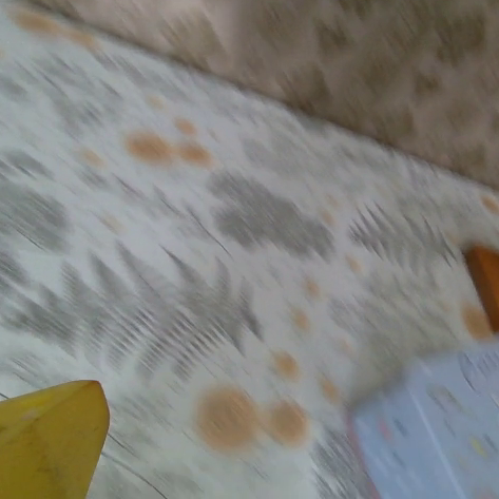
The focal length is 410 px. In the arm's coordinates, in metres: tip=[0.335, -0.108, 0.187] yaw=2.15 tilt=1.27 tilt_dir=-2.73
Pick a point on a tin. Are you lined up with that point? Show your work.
Tin: pixel (458, 425)
Spot straight below the gripper: below the image
Offset right in the image ~ 0.145 m
Offset up in the image ~ 0.051 m
Image right, in the arm's axes = (cos(yaw), sin(yaw)) = (cos(2.15), sin(2.15)) = (-0.547, 0.837)
Image up, in the arm's axes = (-sin(yaw), cos(yaw)) = (-0.837, -0.547)
Move = offset right * image right + offset up * image up = 0.145 * (-0.547, 0.837) + 0.051 * (-0.837, -0.547) = (-0.122, 0.093) m
New position = tip + move = (0.335, -0.108) + (-0.122, 0.093) = (0.213, -0.015) m
Distance to move = sqrt((-0.122)**2 + 0.093**2) = 0.153 m
Lined up (within 0.02 m)? 0.153 >= 0.02, so no
